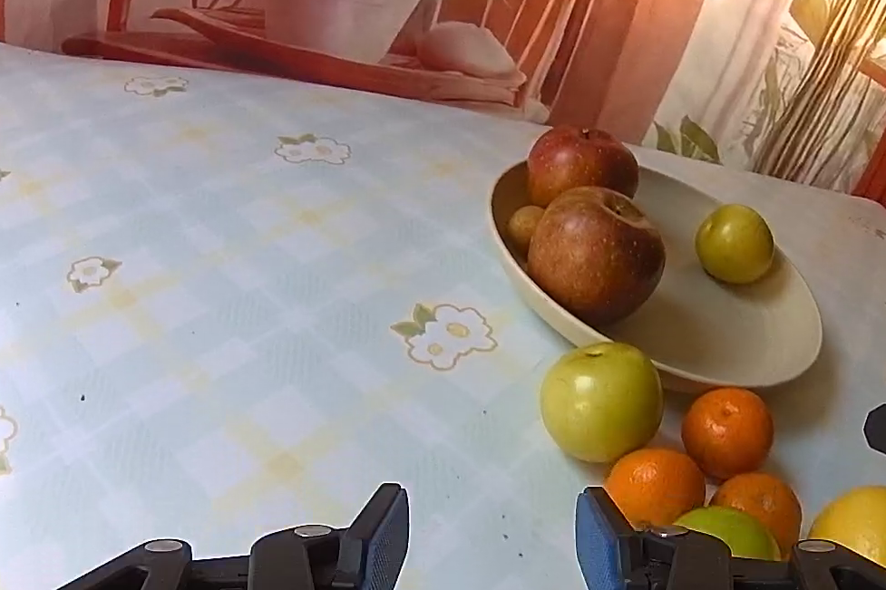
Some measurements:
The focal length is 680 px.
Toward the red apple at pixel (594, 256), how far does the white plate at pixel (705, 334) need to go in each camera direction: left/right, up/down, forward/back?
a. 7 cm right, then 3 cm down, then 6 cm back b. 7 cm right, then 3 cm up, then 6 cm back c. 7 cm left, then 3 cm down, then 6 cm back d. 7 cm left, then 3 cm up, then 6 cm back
d. 7 cm left, then 3 cm up, then 6 cm back

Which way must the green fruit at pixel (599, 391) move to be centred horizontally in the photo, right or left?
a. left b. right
a. left

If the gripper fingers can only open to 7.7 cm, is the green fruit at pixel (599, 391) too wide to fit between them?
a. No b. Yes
a. No

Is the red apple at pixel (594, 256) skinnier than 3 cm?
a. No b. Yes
a. No

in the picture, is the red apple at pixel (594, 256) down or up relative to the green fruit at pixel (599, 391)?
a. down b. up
b. up

